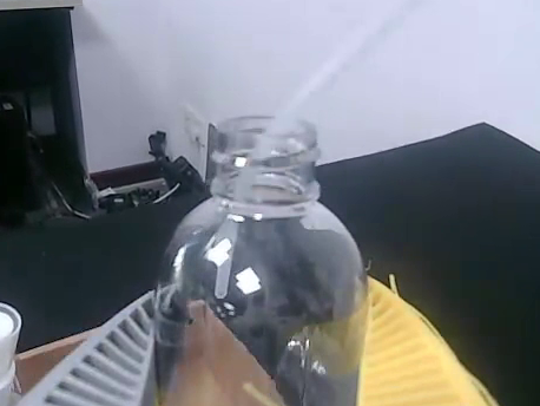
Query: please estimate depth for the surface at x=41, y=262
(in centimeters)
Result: Looks like 46.3 cm.
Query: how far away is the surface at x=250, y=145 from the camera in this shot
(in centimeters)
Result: It's about 10.3 cm away.
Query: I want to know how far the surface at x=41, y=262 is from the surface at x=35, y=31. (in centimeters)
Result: Approximately 133.2 cm.
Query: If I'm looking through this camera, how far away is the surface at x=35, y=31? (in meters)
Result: Around 1.568 m.
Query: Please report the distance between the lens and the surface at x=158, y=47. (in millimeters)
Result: Close to 1726 mm.
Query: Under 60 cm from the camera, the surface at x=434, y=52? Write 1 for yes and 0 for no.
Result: 0
